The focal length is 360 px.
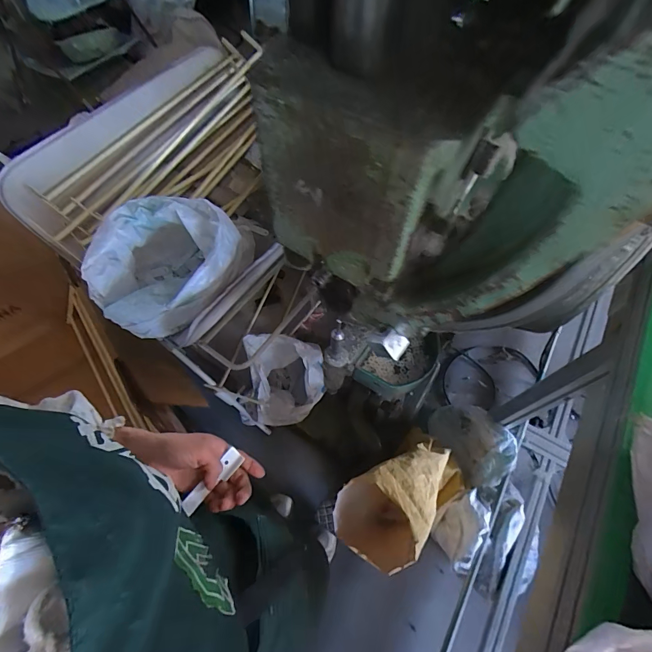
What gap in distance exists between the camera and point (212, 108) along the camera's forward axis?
3.591 feet

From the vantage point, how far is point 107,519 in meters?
0.212

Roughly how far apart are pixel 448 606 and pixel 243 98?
1649 millimetres

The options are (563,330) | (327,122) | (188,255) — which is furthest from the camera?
(563,330)

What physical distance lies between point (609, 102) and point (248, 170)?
1.027 metres

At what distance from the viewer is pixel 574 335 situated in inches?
53.77

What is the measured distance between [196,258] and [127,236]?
0.156m

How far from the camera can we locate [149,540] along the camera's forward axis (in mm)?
237

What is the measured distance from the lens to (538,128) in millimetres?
119

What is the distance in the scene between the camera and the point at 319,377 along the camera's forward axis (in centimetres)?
121.5

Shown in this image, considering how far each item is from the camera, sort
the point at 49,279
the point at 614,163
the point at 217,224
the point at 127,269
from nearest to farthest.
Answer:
the point at 614,163 → the point at 217,224 → the point at 127,269 → the point at 49,279

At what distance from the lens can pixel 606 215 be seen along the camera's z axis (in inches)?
4.96

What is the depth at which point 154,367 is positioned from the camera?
1211 millimetres

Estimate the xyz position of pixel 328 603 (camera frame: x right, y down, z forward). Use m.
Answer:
(0.008, 0.950, 1.231)

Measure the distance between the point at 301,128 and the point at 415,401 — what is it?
1.313 m

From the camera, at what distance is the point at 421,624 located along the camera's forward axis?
1.120 m

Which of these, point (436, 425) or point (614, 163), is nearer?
point (614, 163)

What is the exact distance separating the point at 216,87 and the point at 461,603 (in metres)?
1.767

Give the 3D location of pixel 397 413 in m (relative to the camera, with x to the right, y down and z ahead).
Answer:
(0.244, 0.299, 1.224)

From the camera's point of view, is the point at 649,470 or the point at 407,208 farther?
the point at 649,470

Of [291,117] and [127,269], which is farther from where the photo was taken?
[127,269]

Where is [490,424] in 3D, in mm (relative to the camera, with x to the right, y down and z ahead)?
(569, 340, 1244)

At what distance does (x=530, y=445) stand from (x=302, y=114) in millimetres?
1407
